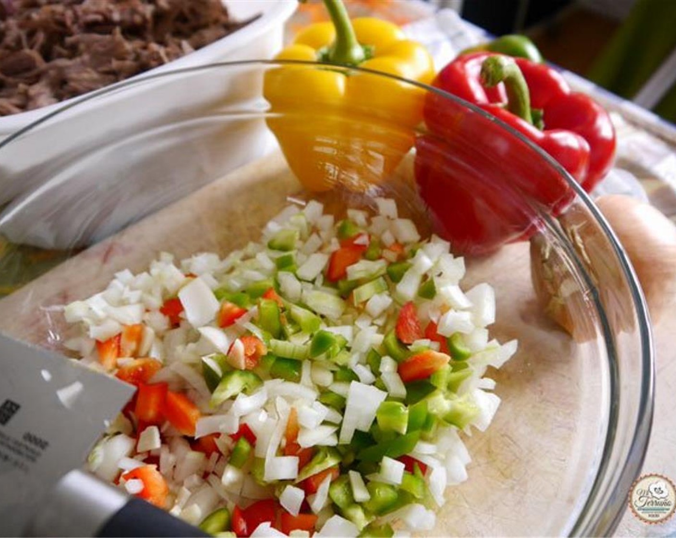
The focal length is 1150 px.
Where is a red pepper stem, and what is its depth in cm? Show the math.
Position in the image: (511, 83)
Edges: (489, 56), (532, 123)
Size in the image = sqrt((532 - 489)^2 + (123 - 56)^2) = 80 px
Physical size: about 3.2 cm
Distance = focal length * physical size / size in the image = 1150 * 3.2 / 80 = 46.0 cm
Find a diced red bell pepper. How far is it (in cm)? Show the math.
Position in the image: (422, 365)
Edges: (399, 374), (448, 356)
Size in the image = sqrt((448 - 399)^2 + (374 - 356)^2) = 52 px
Physical size: about 1.9 cm
Distance = focal length * physical size / size in the image = 1150 * 1.9 / 52 = 42.0 cm
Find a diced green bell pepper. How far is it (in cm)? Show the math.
Position in the image: (390, 448)
Edges: (357, 458), (419, 438)
Size in the image = sqrt((419 - 357)^2 + (458 - 438)^2) = 65 px
Physical size: about 2.2 cm
Distance = focal length * physical size / size in the image = 1150 * 2.2 / 65 = 38.9 cm
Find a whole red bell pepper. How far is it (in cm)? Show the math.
Position in the image: (500, 162)
Edges: (432, 216), (569, 89)
Size in the image = sqrt((569 - 432)^2 + (216 - 89)^2) = 187 px
Physical size: about 7.7 cm
Distance = focal length * physical size / size in the image = 1150 * 7.7 / 187 = 47.4 cm
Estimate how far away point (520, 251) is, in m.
0.494
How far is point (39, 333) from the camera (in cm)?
45.6
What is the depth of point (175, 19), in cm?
52.3
